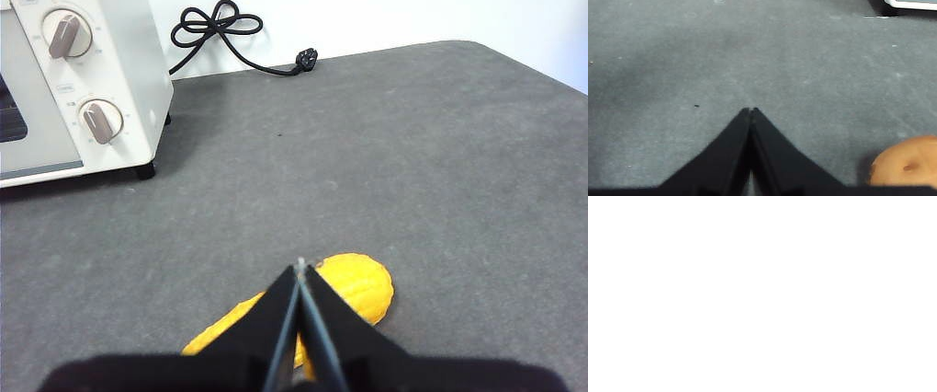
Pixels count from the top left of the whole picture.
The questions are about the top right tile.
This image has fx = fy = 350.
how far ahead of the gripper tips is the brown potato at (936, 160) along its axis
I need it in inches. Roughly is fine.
2 in ahead.
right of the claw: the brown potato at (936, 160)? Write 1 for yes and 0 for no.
1
